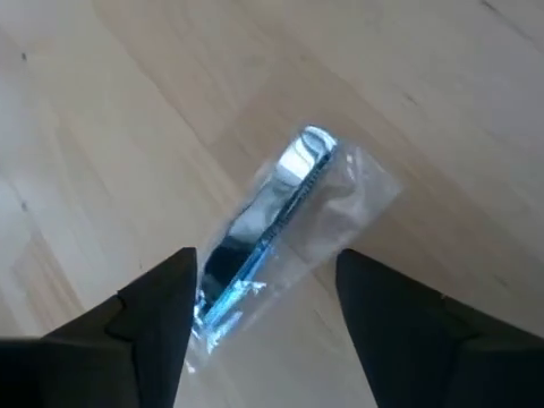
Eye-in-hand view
If you measured from the camera, would point (443, 240) or point (167, 57) be closer? Answer: Point (443, 240).
Assess if point (15, 178) is at a larger distance from the camera than point (139, 281). Answer: Yes.
Distance from camera: which is greater, point (411, 319) or point (124, 195)? Answer: Point (124, 195).
